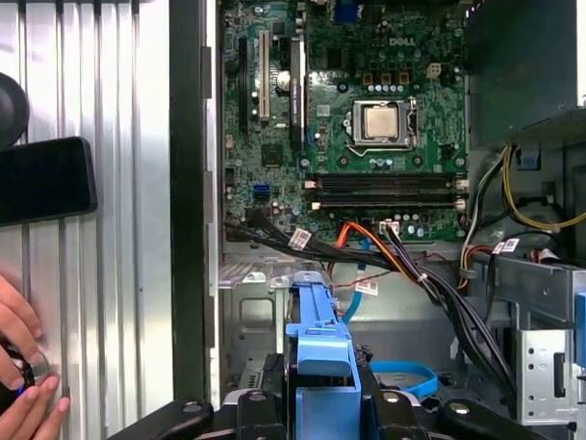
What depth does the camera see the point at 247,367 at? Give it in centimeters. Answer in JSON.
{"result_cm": 39.3}
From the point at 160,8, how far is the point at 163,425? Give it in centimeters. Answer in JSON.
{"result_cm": 42.4}
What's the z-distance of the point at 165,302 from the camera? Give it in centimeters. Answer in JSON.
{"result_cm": 39.9}
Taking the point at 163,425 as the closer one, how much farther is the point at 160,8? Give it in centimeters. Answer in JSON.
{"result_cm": 30.4}
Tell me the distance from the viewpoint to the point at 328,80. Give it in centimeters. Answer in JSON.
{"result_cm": 38.3}
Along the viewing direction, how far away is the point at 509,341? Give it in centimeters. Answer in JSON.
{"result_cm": 38.7}
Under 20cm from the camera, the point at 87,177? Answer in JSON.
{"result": false}
